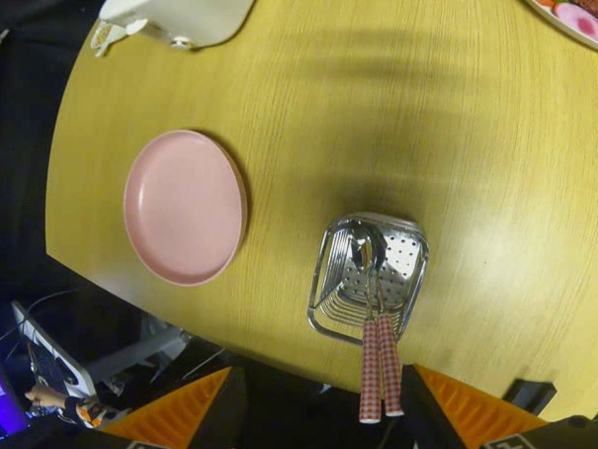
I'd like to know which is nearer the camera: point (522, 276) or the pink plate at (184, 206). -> point (522, 276)
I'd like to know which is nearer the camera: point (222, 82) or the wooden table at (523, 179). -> wooden table at (523, 179)
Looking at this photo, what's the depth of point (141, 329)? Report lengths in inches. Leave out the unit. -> 51.6
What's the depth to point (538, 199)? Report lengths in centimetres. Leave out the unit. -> 23.1
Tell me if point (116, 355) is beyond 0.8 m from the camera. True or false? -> True.
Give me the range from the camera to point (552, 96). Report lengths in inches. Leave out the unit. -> 8.5
